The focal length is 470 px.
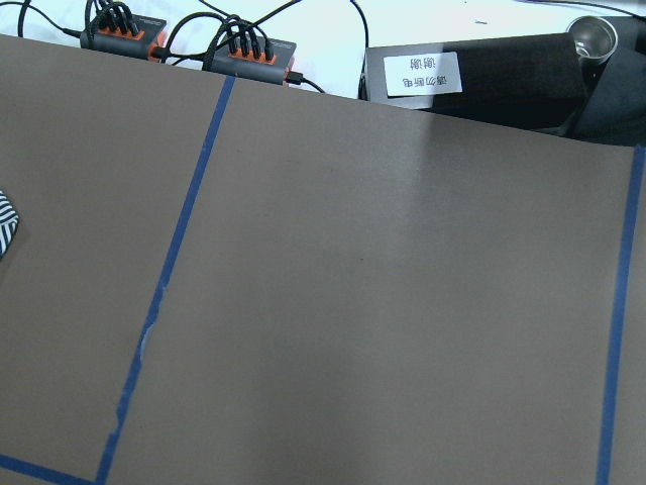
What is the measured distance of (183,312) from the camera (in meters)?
0.427

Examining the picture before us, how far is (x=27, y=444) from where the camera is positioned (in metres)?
0.405

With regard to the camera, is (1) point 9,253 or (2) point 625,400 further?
(1) point 9,253

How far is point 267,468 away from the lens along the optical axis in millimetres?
391

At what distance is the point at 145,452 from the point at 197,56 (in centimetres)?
45.3

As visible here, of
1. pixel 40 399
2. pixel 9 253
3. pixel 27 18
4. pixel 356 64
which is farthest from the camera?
pixel 27 18

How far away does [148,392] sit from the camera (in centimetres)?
41.1

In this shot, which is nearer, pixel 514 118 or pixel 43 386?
pixel 43 386

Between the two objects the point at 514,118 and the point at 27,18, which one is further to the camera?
the point at 27,18

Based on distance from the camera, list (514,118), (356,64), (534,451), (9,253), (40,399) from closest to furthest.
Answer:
1. (534,451)
2. (40,399)
3. (9,253)
4. (514,118)
5. (356,64)

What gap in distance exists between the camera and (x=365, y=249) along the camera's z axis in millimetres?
433

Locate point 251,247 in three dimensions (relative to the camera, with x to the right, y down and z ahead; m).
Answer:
(-0.068, 0.006, 0.438)

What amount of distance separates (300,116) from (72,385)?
328 millimetres

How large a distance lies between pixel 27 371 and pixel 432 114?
44.9 centimetres

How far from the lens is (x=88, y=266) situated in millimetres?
442

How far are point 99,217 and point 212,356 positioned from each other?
0.580ft

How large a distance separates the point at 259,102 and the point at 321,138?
0.247ft

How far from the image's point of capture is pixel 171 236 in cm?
44.5

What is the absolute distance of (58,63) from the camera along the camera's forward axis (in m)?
0.498

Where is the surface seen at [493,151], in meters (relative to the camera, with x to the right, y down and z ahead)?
(0.162, -0.087, 0.449)

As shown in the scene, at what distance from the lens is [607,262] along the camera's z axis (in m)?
0.418

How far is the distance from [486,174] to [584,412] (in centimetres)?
22.3

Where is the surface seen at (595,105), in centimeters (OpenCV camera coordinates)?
(30.0, -15.0, 51.6)
